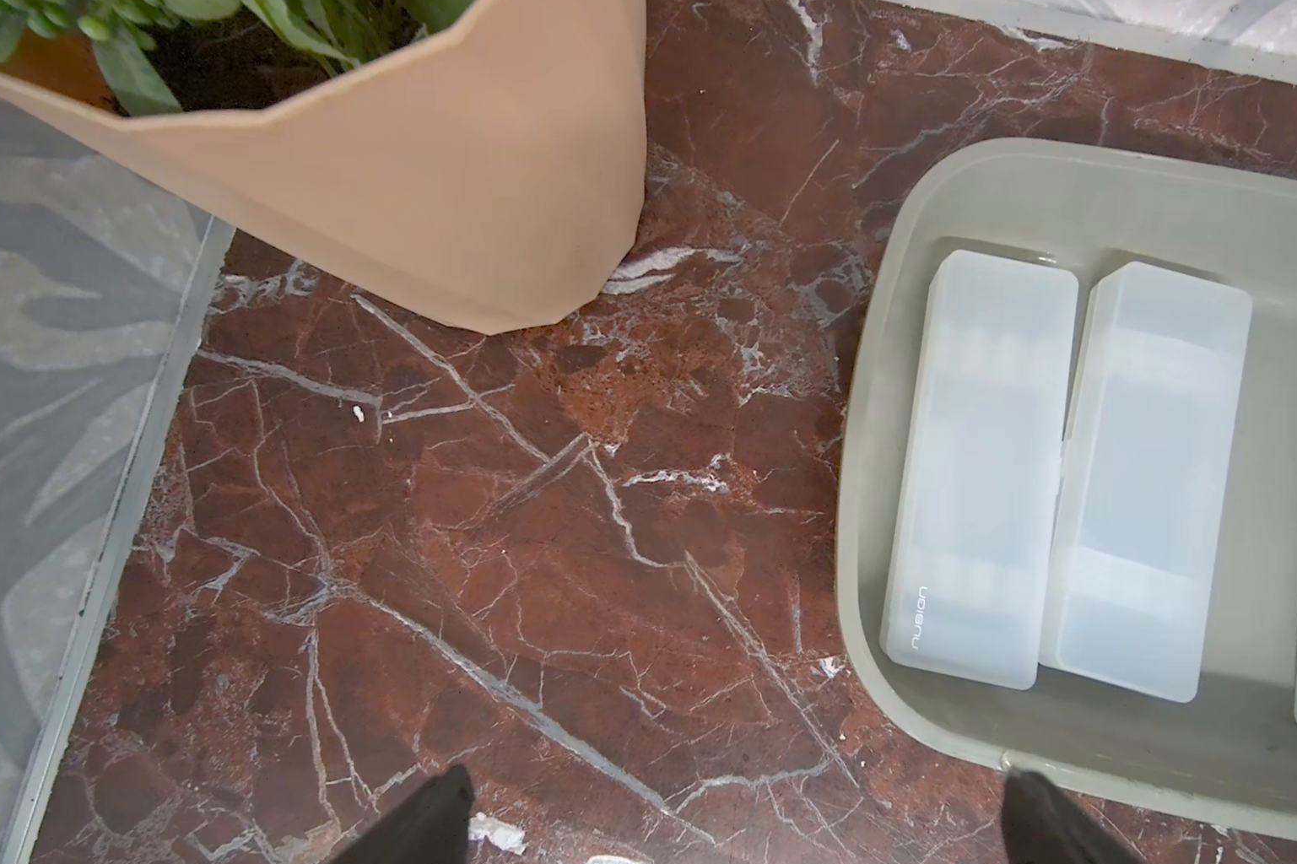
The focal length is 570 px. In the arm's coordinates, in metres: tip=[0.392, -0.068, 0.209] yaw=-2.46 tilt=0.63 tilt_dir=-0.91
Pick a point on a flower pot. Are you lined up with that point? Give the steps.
Flower pot: pixel (416, 174)
Where the gripper would land if lowered vertically: (725, 653)
Gap right in the image ≈ -0.087 m
Gap up in the image ≈ 0.140 m
Image right, in the arm's axes = (cos(yaw), sin(yaw)) = (cos(-2.46), sin(-2.46)) = (-0.777, -0.630)
Image up, in the arm's axes = (-sin(yaw), cos(yaw)) = (0.630, -0.777)
Move = gap right × image right + gap up × image up = -0.087 × (-0.777, -0.630) + 0.140 × (0.630, -0.777) = (0.156, -0.054) m
New position = tip + move = (0.392, -0.068) + (0.156, -0.054) = (0.548, -0.122) m
Distance to move = √(0.156² + (-0.054)²) = 0.165 m
Lined up (within 0.02 m)? 0.165 ≥ 0.02, so no
